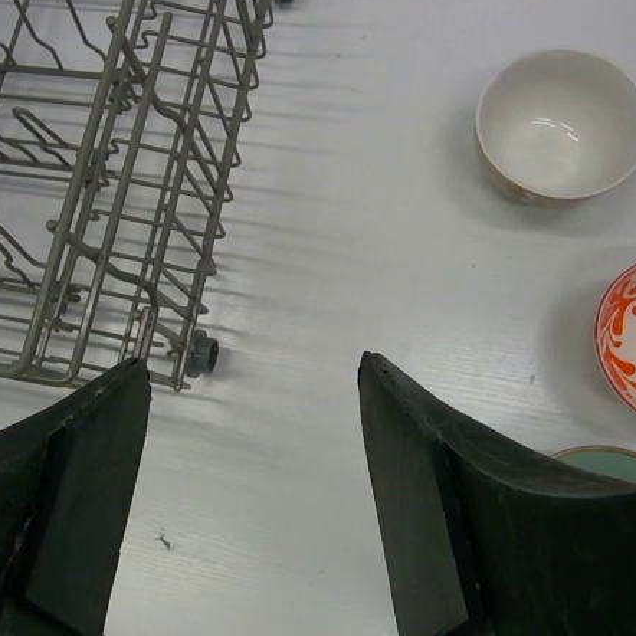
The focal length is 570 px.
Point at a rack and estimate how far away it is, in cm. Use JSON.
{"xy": [3, 125], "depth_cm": 48.8}
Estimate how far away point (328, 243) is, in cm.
44.6
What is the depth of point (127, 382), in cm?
12.5
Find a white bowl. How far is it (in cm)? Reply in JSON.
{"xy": [563, 125], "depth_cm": 42.7}
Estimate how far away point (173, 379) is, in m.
0.400
